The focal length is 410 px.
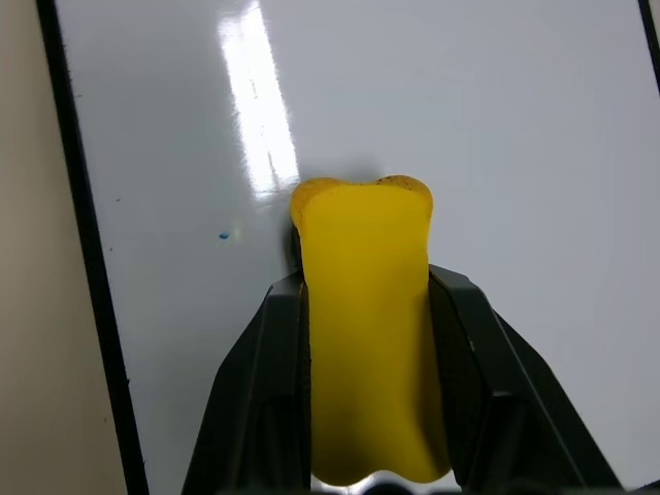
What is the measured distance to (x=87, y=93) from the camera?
9.3 centimetres

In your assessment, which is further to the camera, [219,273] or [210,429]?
[219,273]

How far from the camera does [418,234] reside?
93 mm

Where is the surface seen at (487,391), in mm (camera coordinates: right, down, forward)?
(25, 22, 61)

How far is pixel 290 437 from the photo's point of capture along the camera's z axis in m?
0.063

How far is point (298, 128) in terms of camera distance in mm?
107

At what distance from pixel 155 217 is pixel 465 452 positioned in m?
0.081

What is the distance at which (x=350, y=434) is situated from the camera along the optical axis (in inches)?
3.20

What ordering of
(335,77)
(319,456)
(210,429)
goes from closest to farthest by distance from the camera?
1. (210,429)
2. (319,456)
3. (335,77)

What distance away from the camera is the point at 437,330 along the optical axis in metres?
0.084

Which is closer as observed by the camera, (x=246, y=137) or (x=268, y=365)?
(x=268, y=365)

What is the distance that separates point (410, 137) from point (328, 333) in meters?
0.063

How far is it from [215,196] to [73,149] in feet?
0.108

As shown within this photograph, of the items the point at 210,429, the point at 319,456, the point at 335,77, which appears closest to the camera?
the point at 210,429

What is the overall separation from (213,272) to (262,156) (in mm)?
32

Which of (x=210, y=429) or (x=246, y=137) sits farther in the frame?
(x=246, y=137)

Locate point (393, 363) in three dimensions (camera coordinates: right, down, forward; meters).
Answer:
(0.014, 0.024, 0.084)

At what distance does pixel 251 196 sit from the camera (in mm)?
102

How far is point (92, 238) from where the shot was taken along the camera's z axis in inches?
3.62

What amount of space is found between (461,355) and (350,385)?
0.94 inches

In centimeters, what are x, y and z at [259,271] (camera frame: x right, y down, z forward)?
(-1.6, 0.6, 10.1)

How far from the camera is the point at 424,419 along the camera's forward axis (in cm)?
8.2
